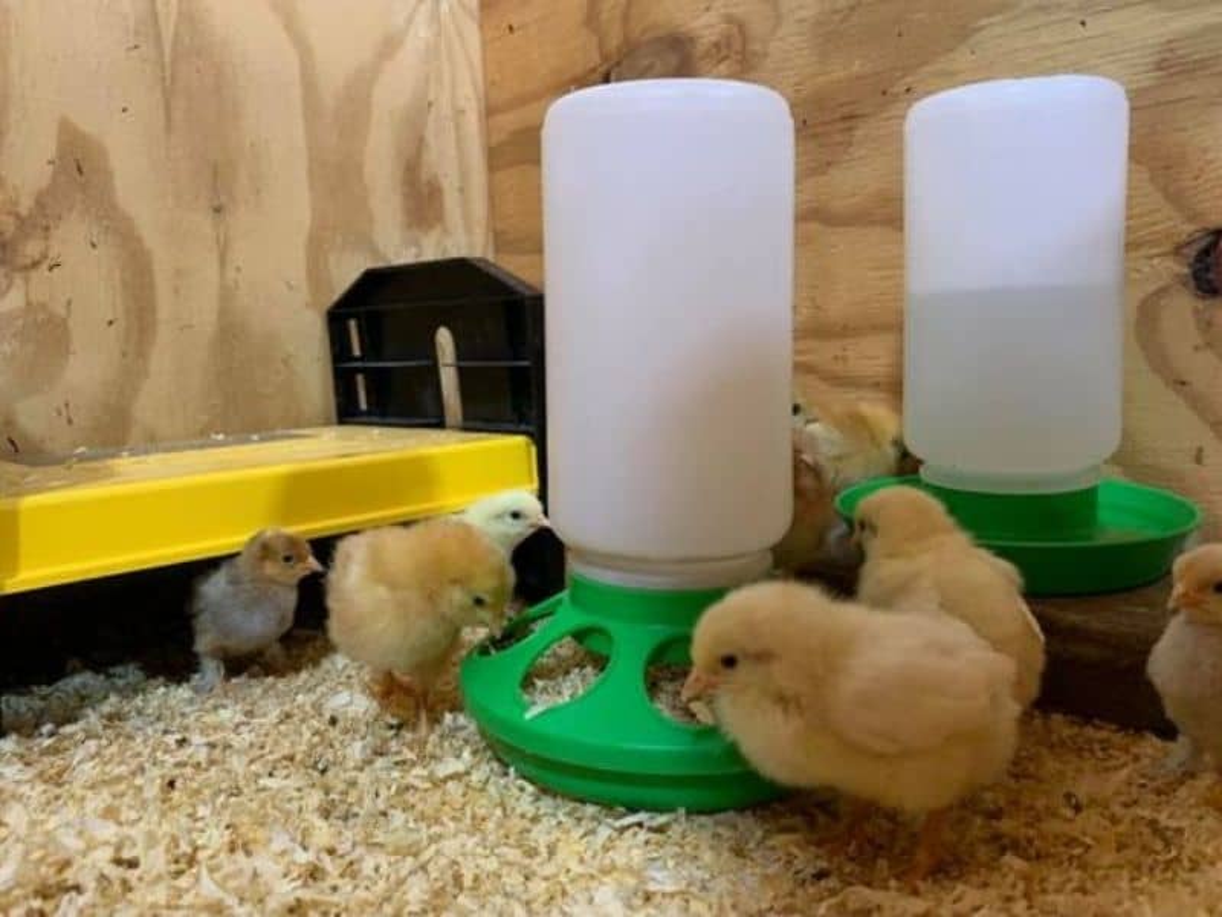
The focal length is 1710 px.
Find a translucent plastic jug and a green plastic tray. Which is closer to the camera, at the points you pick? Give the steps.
Translucent plastic jug: pixel (671, 327), depth ≈ 58.0 cm
Green plastic tray: pixel (1065, 538), depth ≈ 66.4 cm
Compare the depths: 58.0 < 66.4
Answer: translucent plastic jug
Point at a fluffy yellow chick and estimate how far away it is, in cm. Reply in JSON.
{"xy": [857, 700], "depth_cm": 51.1}
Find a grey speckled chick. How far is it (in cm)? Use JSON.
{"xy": [248, 602], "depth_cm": 69.2}
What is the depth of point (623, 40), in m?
0.878
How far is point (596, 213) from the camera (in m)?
0.581
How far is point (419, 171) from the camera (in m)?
0.939
